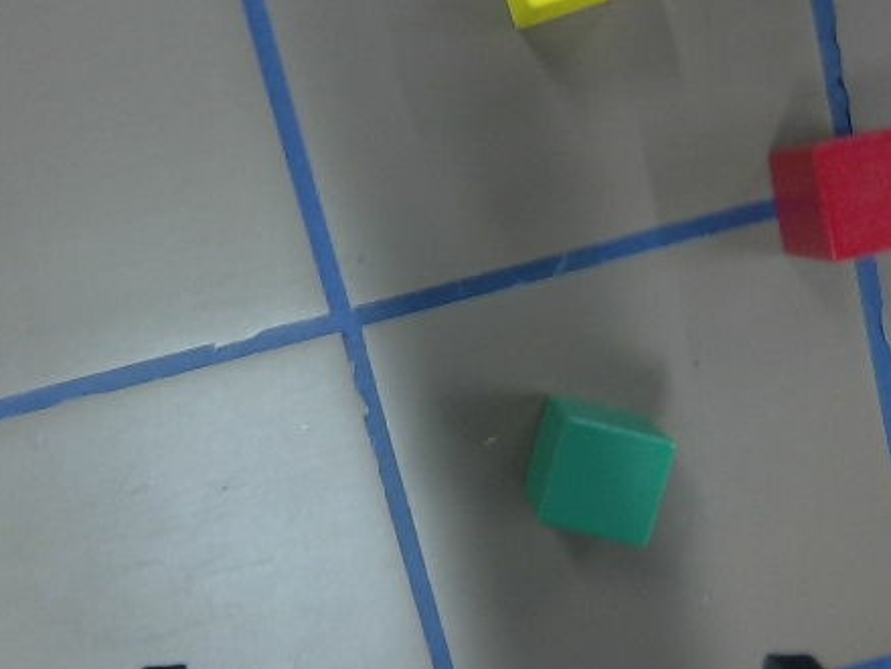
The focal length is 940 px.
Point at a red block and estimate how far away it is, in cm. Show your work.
Position in the image: (857, 197)
Opposite edges: (847, 139), (870, 254)
Apparent size = √((870 − 847)² + (254 − 139)²) = 117 px
Physical size ≈ 4.8 cm
Distance = focal length × physical size / apparent size = 940 × 4.8 / 117 = 38.6 cm
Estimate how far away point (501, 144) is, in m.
0.426
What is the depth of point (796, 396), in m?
0.446
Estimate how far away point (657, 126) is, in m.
0.426
